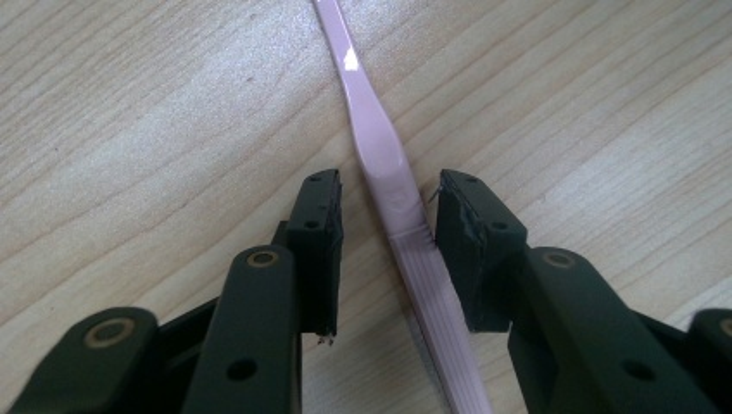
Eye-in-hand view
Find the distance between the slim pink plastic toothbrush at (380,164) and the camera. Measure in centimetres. Approximately 10.6 cm
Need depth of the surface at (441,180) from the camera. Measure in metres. Approximately 0.104 m
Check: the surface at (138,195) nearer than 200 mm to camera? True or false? True
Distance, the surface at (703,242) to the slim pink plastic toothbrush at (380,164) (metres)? Approximately 0.118 m
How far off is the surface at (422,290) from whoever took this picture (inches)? Approximately 4.0 in
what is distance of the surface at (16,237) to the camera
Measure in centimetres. Approximately 10.4 cm
